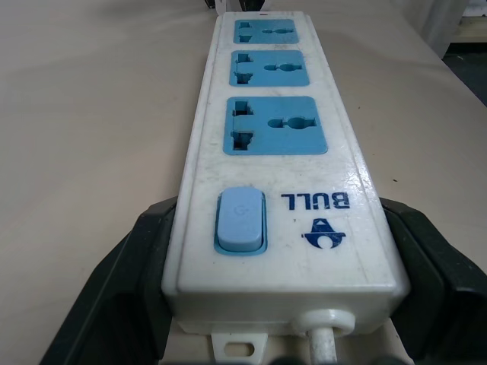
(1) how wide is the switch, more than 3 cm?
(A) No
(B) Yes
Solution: (A) No
